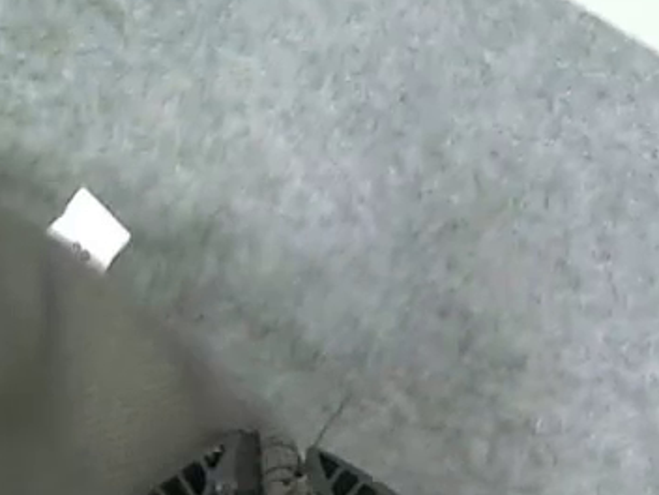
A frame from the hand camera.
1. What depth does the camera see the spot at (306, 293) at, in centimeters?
It's about 25.2 cm away.
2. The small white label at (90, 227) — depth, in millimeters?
Around 232 mm.
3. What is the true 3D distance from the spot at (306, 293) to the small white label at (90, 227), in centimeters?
About 6.4 cm apart.
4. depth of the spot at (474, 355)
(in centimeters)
Estimated at 26.9 cm.
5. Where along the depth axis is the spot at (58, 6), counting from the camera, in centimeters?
Around 24.5 cm.
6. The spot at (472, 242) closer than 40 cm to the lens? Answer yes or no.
yes
